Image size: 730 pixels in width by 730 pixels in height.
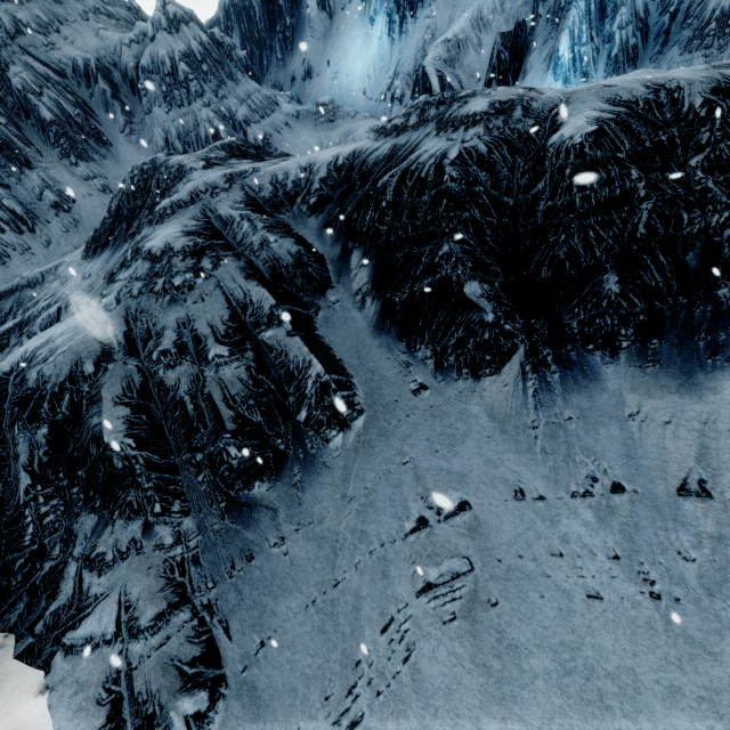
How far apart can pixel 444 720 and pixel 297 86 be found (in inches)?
1156

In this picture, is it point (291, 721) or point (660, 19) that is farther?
point (660, 19)

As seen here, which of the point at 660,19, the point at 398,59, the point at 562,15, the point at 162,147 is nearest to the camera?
the point at 660,19

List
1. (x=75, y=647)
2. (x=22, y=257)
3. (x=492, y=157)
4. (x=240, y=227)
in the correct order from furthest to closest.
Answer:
(x=22, y=257), (x=240, y=227), (x=492, y=157), (x=75, y=647)

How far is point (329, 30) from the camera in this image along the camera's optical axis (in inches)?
867

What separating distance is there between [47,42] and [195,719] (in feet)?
77.5

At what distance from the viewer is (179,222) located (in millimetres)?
6016

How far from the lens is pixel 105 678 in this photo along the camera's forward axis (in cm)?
266

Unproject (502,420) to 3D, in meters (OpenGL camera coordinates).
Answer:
(1.23, -0.50, -3.27)

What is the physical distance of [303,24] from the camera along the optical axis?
22594mm

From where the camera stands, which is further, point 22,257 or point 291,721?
point 22,257

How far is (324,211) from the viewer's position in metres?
5.66

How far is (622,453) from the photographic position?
2824 millimetres

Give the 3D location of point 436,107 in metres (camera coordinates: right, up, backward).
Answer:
(1.01, 3.65, -5.18)

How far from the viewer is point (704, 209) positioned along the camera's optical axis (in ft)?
10.7

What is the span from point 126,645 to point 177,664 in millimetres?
465

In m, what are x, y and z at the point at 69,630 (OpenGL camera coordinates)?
(-2.39, -2.14, -2.95)

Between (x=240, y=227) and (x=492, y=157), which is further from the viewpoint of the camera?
(x=240, y=227)

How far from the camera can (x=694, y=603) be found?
2.22m

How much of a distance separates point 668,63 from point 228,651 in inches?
519

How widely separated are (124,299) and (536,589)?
5749mm

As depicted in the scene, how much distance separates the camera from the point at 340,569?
9.41 feet

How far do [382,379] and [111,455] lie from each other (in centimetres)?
280
